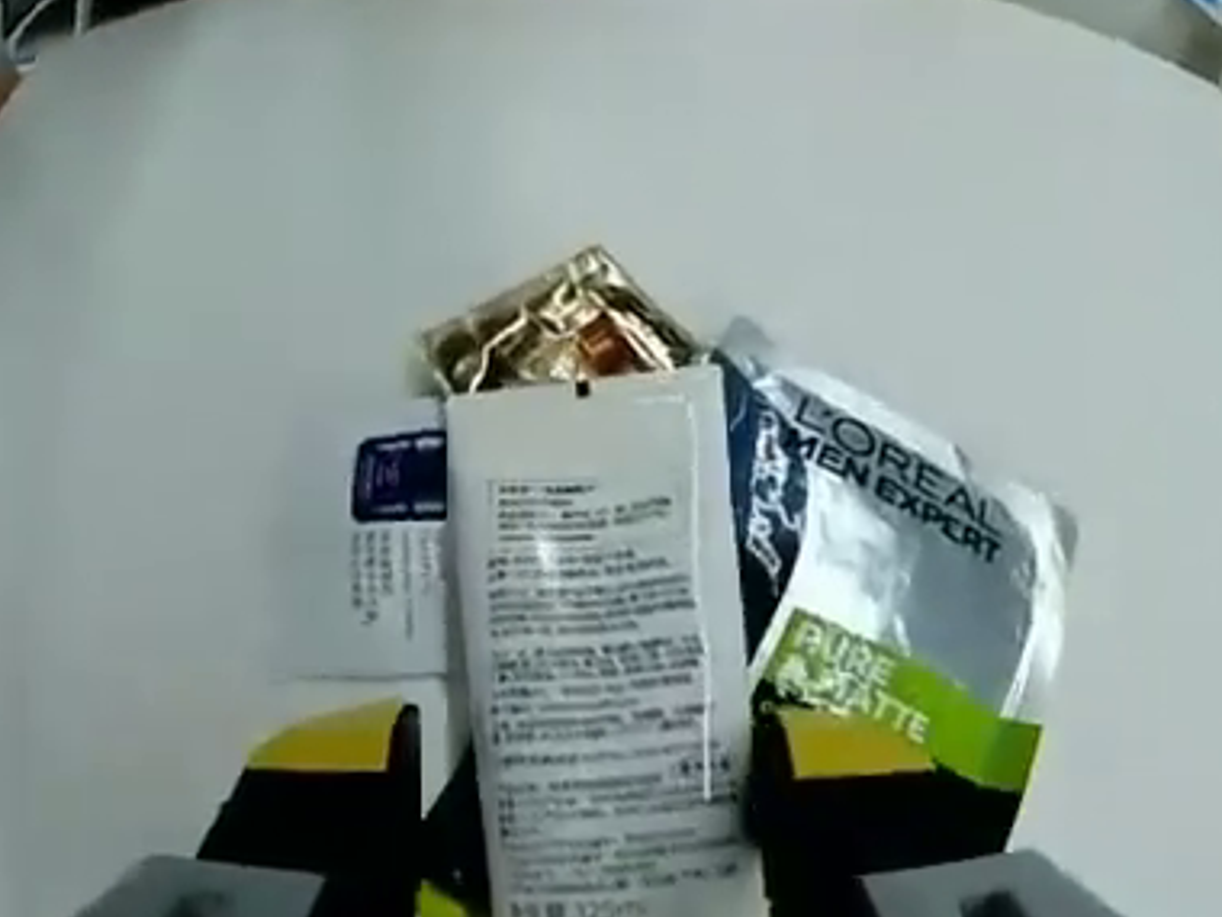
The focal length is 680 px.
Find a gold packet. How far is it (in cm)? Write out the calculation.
Position in the image: (570, 316)
Edge pixels: (426, 342), (654, 305)
Apparent span = √((654 - 426)² + (342 - 305)²) = 231 px
Real span ≈ 6.1 cm
Distance = focal length · real span / apparent span = 680 · 6.1 / 231 = 18.0 cm
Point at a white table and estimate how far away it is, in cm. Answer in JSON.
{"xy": [1021, 159], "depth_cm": 26.0}
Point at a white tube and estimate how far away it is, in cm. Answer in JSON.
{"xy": [602, 709], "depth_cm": 10.7}
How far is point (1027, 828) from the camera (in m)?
0.11
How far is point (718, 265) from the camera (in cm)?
19.5
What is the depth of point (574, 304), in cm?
17.7
